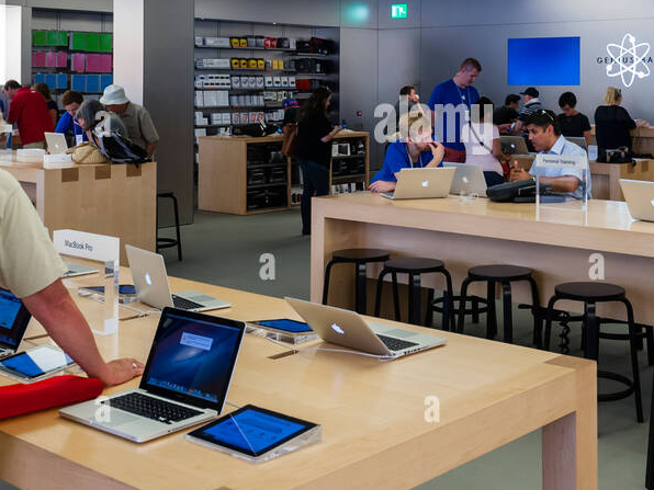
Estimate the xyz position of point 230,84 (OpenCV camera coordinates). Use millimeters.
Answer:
(-1519, -2573, 15504)

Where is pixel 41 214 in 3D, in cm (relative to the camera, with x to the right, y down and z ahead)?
(-220, -25, 775)

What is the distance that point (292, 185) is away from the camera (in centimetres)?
1275

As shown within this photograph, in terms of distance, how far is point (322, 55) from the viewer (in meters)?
16.6

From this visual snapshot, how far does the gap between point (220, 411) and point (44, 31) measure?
12.3 metres

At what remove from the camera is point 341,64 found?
55.2ft

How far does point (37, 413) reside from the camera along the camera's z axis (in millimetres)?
2348

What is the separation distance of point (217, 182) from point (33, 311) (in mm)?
10167

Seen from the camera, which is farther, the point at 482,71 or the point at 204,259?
the point at 482,71

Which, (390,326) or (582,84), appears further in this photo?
(582,84)

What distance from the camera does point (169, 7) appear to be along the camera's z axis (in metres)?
11.0

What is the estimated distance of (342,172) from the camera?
41.3 ft

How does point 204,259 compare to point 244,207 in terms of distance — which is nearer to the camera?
point 204,259

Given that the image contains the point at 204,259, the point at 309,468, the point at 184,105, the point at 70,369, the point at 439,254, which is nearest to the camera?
the point at 309,468

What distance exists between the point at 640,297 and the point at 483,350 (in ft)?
8.35

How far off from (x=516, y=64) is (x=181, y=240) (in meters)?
7.63

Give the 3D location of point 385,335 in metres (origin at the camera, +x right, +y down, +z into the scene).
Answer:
(0.18, 0.27, 2.92)

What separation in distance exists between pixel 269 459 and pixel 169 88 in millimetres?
9597

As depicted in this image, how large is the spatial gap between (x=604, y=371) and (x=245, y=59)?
11.5 m

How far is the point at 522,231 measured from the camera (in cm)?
494

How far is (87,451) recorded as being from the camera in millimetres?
2090

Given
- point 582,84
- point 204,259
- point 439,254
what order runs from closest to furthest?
point 439,254, point 204,259, point 582,84

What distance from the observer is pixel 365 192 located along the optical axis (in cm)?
643
